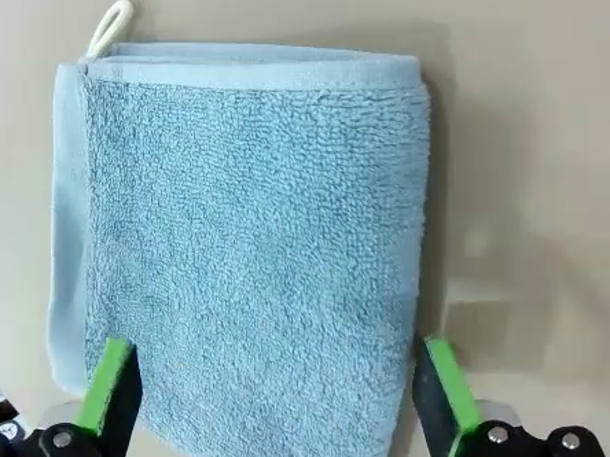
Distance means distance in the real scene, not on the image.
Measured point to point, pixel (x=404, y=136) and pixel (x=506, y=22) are 42 mm apart.
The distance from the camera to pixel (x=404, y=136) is 129 mm.
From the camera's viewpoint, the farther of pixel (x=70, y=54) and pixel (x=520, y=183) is pixel (x=70, y=54).
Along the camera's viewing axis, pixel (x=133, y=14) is 198 mm out.
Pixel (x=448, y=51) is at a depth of 129 mm.
